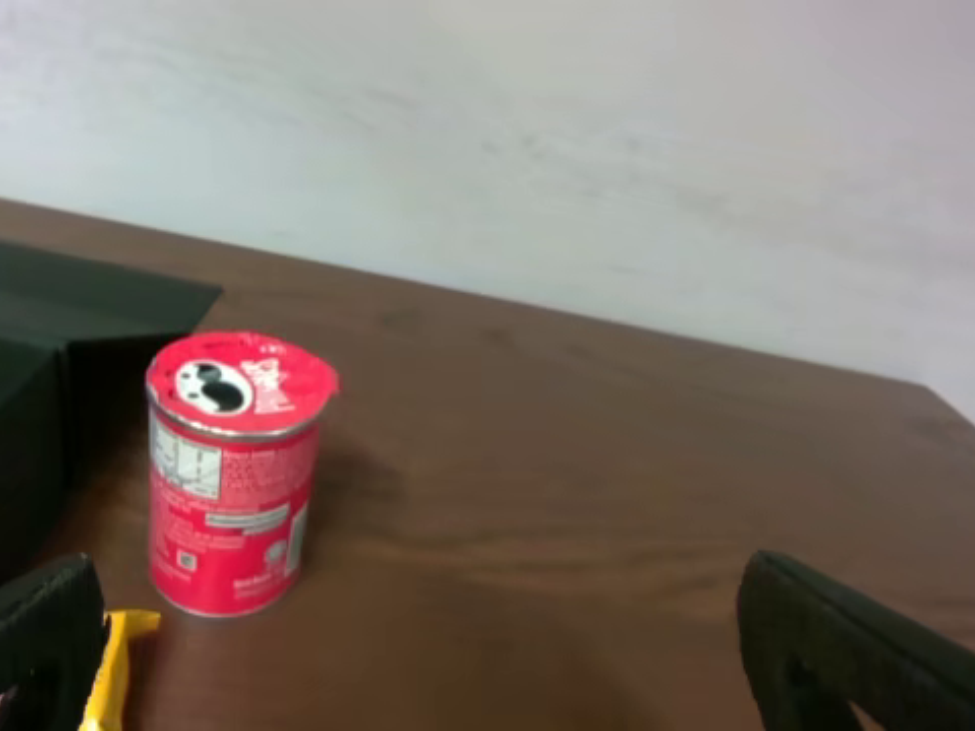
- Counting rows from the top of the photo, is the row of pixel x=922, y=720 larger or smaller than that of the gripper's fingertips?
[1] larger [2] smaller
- [1] larger
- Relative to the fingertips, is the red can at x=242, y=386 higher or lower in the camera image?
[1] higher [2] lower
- [1] higher
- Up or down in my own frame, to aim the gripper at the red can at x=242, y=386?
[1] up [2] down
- [2] down
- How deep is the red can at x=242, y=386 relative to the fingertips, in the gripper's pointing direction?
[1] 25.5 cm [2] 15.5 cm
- [2] 15.5 cm
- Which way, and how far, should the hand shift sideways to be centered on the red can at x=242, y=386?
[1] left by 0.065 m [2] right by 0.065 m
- [1] left by 0.065 m
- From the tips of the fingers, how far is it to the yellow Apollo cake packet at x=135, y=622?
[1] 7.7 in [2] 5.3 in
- [1] 7.7 in
